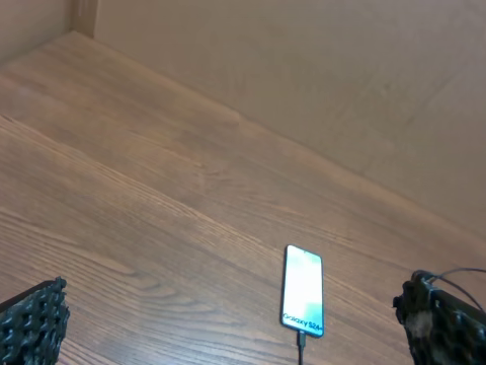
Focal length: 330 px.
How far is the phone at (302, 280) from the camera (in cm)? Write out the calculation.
True size ~ 15.3 cm
Opposite edges: (302, 249), (302, 331)
Size in pixels = 331 - 249 = 82 px
Distance from the camera = focal length * true size / size in pixels = 330 * 15.3 / 82 = 61.6 cm
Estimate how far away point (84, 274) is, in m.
0.467
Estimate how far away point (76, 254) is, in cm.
48.1
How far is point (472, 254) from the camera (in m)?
0.846
